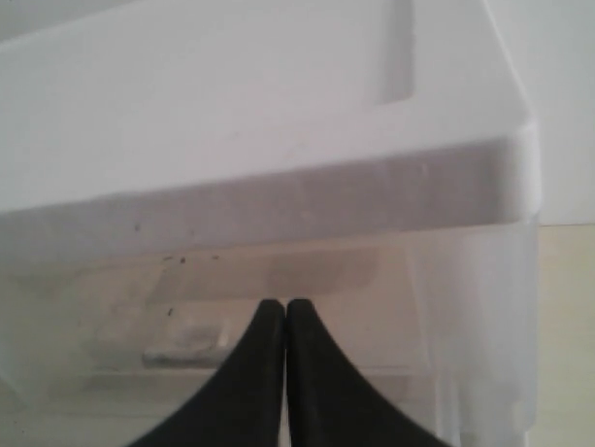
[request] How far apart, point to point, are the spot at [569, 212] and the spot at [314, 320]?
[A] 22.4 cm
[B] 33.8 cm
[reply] [B]
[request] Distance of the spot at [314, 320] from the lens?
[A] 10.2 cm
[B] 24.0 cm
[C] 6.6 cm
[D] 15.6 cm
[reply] [A]
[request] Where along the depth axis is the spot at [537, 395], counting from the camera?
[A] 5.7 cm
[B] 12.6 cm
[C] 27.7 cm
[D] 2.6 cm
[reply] [C]
